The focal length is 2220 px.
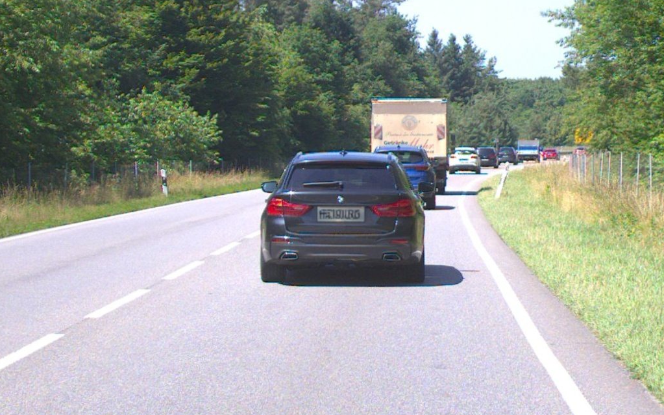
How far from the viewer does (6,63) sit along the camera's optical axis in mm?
63150

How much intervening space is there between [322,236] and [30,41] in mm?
41938

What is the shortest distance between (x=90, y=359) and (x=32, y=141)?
48.7 m

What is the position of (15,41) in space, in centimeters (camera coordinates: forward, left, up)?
(6433, 910, 474)

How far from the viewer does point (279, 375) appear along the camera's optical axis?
15.0 meters

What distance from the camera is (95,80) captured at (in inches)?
2953

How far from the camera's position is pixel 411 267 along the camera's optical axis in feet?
78.4

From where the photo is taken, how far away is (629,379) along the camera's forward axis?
14.8 metres

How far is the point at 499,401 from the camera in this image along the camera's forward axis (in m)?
13.6

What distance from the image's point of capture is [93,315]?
66.2 feet

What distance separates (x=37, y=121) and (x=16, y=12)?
12.9 feet

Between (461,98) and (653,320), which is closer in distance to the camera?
(653,320)

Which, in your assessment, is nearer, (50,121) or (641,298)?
(641,298)

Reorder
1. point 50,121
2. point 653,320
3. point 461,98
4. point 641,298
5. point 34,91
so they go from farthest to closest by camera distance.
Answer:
point 461,98 > point 50,121 > point 34,91 > point 641,298 > point 653,320

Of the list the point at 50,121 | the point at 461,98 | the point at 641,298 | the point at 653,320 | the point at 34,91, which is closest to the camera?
the point at 653,320

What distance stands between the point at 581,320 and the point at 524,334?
1596 mm

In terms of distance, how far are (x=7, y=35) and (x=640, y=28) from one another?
1903 centimetres

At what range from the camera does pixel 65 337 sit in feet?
58.2

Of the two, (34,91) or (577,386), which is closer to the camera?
(577,386)

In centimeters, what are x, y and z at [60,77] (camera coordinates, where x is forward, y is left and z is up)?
(6724, 819, 388)

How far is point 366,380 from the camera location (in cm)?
1473

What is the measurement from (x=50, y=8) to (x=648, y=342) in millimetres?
48993

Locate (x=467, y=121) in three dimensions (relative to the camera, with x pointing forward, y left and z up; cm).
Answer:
(7359, -447, 282)
